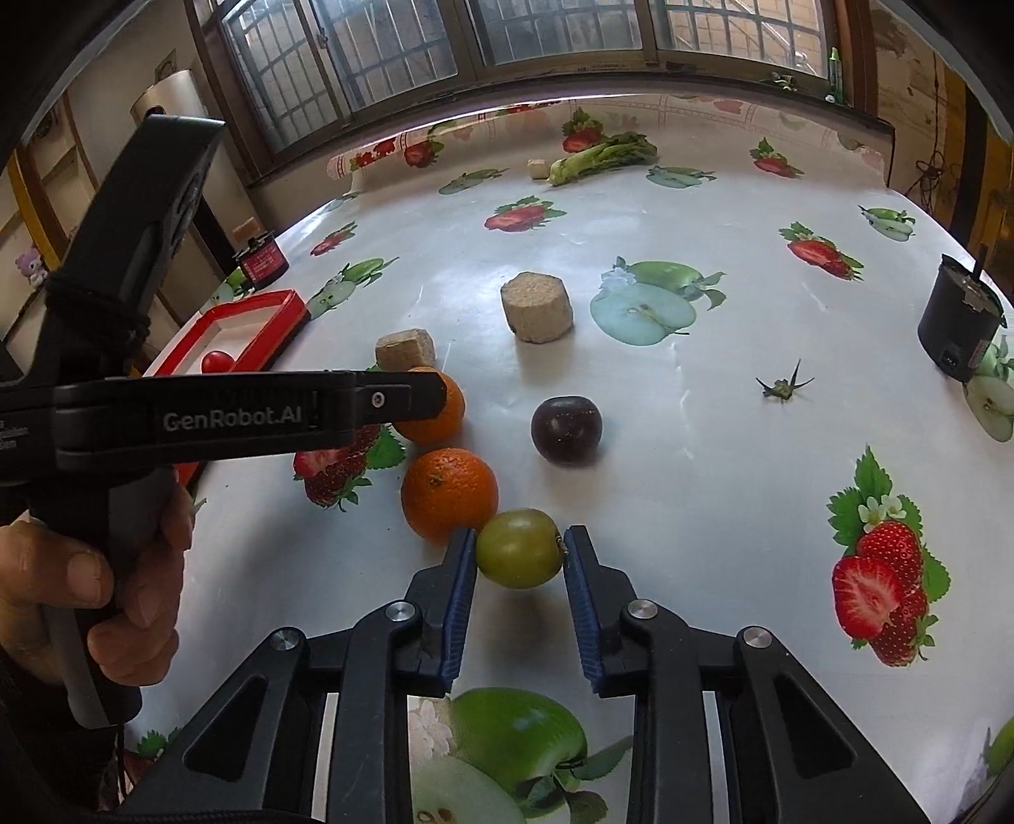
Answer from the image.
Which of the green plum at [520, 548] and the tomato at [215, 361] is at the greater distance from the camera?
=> Looks like the tomato.
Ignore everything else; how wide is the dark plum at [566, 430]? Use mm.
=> About 28 millimeters.
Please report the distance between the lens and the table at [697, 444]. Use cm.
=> Its depth is about 15.0 centimeters.
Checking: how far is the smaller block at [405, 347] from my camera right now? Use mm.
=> Around 194 millimeters.
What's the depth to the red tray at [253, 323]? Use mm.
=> I'd say 324 millimeters.
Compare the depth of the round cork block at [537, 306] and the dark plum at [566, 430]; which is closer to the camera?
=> The dark plum is closest.
